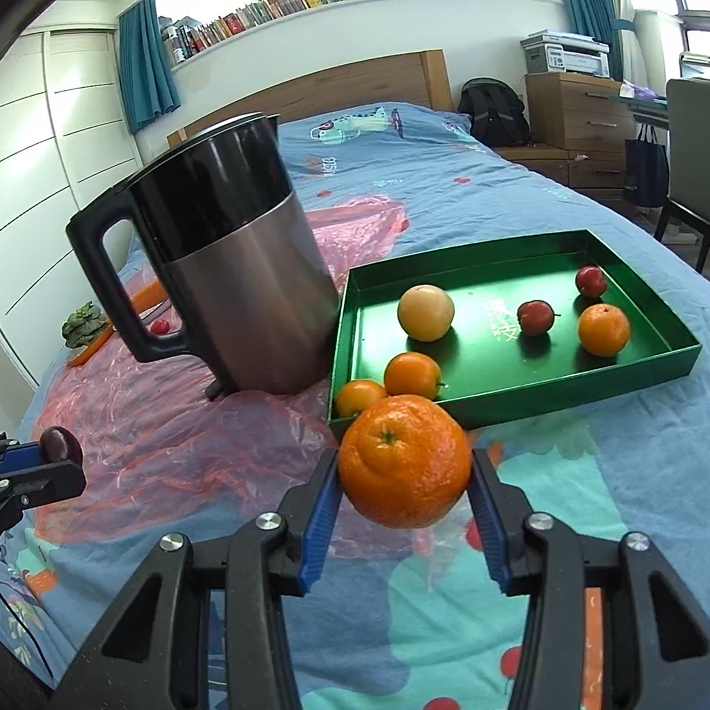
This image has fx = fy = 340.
If you stuck a marker halfway between the red apple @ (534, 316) and the kettle, which side of the marker would the kettle be on, right or left?
A) left
B) right
Answer:
A)
Of the left or right border of the picture, which does the red apple sit away from?
A) right
B) left
Answer:
B)
Moving the tray @ (497, 375) away from the photo's centre by pushing: which side is the pusher on, right or left?
A) right
B) left
Answer:
B)
If a ripple spread out evenly in all directions from the camera, which object would it pass second, the large orange @ (406, 460) or the red apple?
A) the red apple
B) the large orange
Answer:
A)
Suppose a person claims the large orange @ (406, 460) is farther from the lens than the kettle. Is that person wrong or right?
A) wrong
B) right
Answer:
A)
